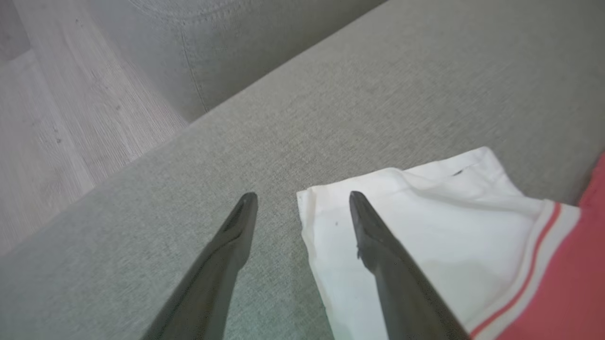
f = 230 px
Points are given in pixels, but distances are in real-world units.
Measure the straight-line distance from the spot at pixel (142,224) to the spot at pixel (357,45). Reply in plain English.
Estimated: 207 mm.
what is distance of the spot at pixel (117,160) to the camera
Reply in plain English.
Around 526 mm.
I'm checking: the spot at pixel (381,35) further than 100 mm from the camera?
Yes
I wonder if the spot at pixel (46,135) is further away from the camera than the spot at pixel (142,224).
Yes
What's the depth to the spot at pixel (108,135)? Reply in plain English.
The depth is 542 mm.
Okay, the spot at pixel (396,151) versus the spot at pixel (357,45): which one's closer to the camera? Reply in plain English.
It's the spot at pixel (396,151).
